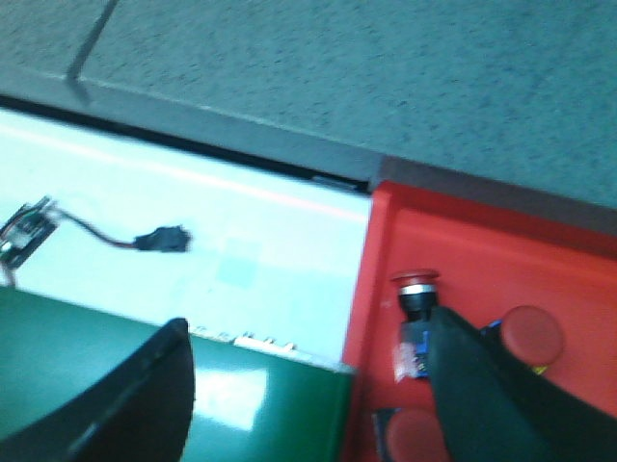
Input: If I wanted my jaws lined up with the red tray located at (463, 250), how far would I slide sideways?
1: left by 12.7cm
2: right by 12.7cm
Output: 2
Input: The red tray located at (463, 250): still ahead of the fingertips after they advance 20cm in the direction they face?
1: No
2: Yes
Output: 2
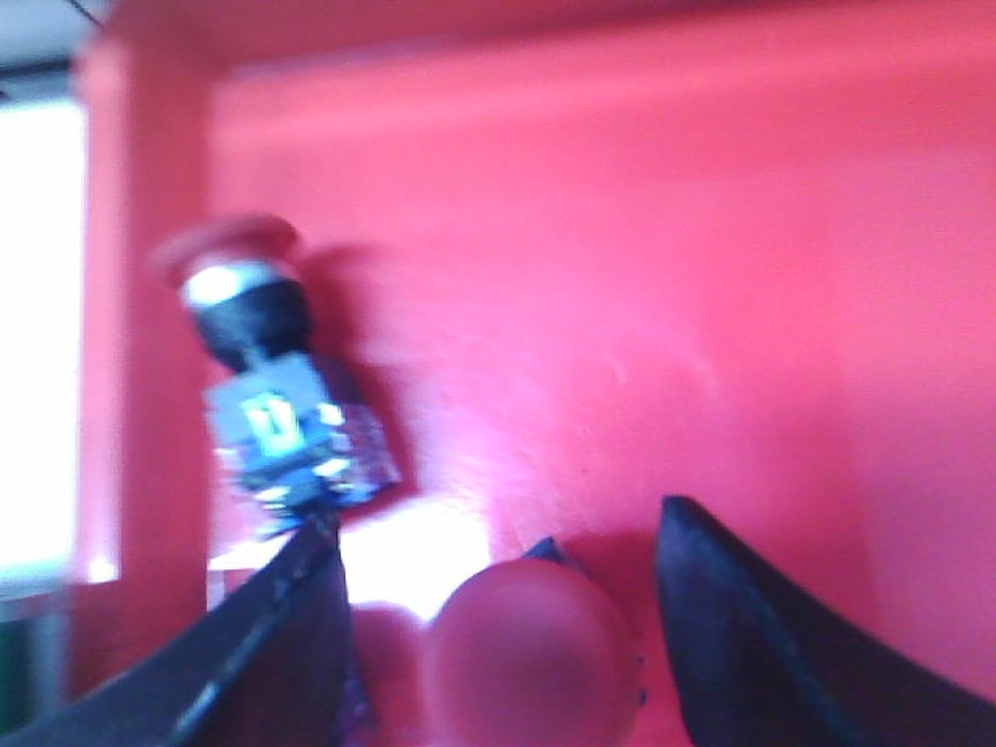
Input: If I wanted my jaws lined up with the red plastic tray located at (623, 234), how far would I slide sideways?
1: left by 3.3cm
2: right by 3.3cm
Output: 2
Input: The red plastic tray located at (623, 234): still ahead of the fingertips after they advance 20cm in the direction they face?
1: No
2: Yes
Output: 1
